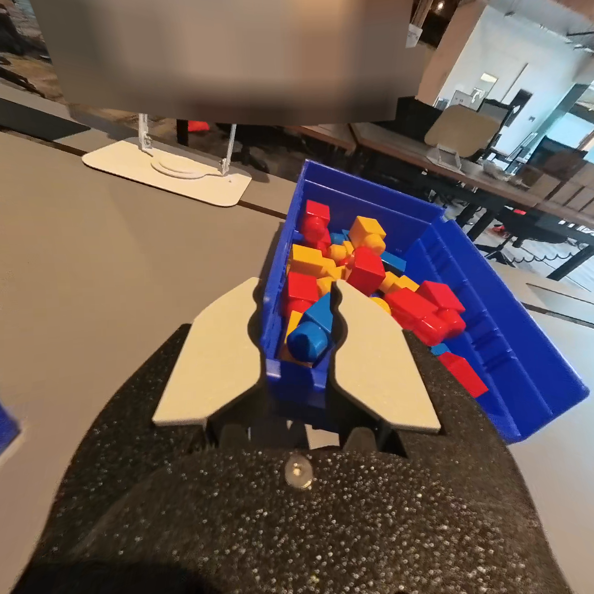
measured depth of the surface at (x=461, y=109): 1.38 meters
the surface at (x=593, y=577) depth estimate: 0.18 meters
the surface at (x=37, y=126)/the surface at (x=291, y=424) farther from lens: the surface at (x=37, y=126)
